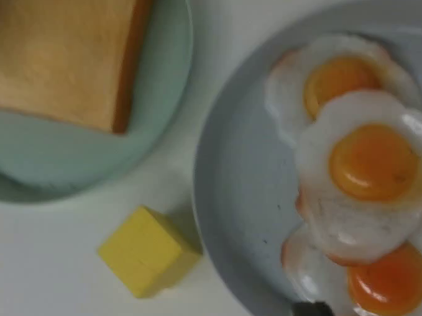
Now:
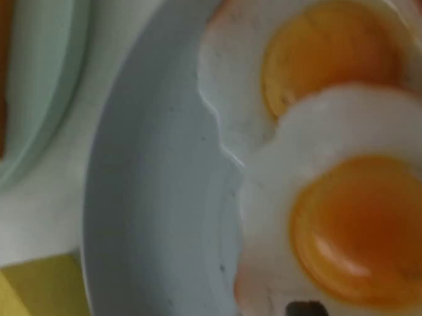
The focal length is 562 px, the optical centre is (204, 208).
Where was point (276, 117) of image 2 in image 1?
[313, 113]
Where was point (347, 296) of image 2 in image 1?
[365, 196]
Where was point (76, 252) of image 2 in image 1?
[173, 210]
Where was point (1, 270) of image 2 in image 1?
[142, 206]
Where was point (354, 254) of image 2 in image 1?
[368, 170]
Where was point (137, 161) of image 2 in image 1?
[224, 146]
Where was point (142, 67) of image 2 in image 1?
[231, 91]
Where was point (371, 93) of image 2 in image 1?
[368, 93]
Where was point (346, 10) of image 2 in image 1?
[350, 58]
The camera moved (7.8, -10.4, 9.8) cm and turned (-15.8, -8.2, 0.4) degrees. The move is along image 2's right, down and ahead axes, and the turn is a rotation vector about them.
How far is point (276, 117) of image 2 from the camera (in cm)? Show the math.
In image 1: (313, 113)
Lens distortion: small
With the camera's turn undone = (313, 113) rotated by (15.8, 8.2, -0.4) degrees = (413, -68)
Disparity in y = -68 - 117 = -185 px
Pixels from centre = -68 - 208 = -276 px
Depth = (focal length * move down - pixels from centre * move ahead) / disparity = (562 * (-10.4) - (-276) * 9.8) / (-185) = (-5844.8 - (-2704.8)) / (-185) = -3140 / (-185) = 17.0 cm
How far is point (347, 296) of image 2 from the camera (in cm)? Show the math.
In image 1: (365, 196)
Lens distortion: small
With the camera's turn undone = (365, 196) rotated by (15.8, 8.2, -0.4) degrees = (466, 29)
Disparity in y = 29 - 296 = -267 px
Pixels from centre = 29 - 208 = -179 px
Depth = (focal length * move down - pixels from centre * move ahead) / disparity = (562 * (-10.4) - (-179) * 9.8) / (-267) = (-5844.8 - (-1754.2)) / (-267) = -4090.6 / (-267) = 15.3 cm
